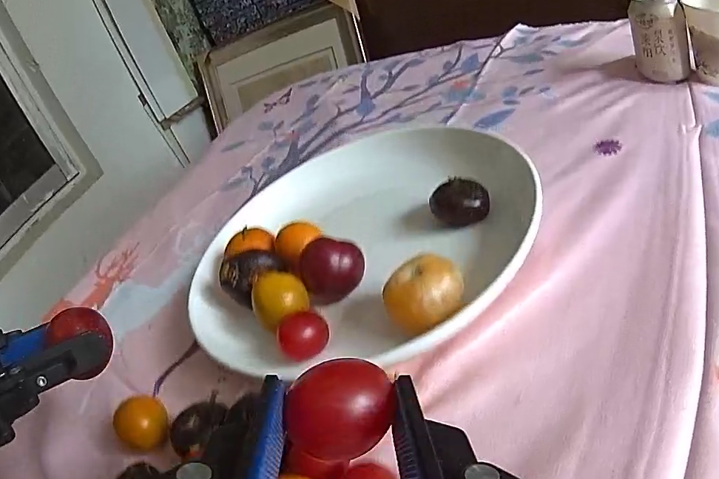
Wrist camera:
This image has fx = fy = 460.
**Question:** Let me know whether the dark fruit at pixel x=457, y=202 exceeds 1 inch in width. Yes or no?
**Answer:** yes

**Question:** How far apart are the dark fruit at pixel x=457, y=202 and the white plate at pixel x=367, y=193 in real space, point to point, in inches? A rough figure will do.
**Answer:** approx 4 inches

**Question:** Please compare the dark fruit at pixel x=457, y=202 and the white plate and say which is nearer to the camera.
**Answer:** The dark fruit, I think.

